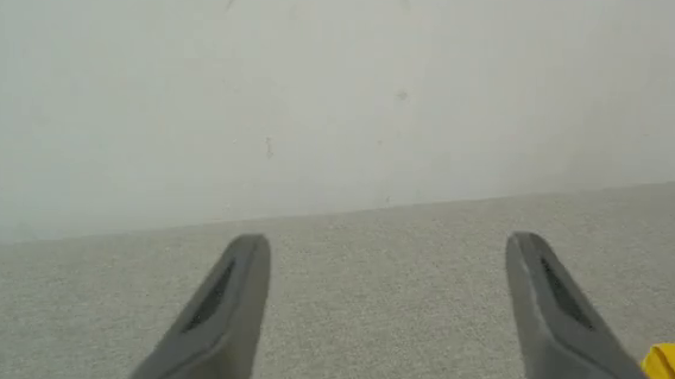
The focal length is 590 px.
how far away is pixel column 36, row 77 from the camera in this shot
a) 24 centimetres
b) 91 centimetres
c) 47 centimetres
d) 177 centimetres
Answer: c
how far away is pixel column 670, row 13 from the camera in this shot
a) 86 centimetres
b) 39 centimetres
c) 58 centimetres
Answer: c
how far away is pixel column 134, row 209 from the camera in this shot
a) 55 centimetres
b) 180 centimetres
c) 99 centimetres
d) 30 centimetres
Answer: a
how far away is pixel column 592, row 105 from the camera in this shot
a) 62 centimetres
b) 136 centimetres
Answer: a
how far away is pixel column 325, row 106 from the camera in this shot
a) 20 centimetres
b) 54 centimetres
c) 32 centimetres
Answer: b
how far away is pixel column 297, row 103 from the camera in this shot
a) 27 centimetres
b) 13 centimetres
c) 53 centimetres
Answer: c
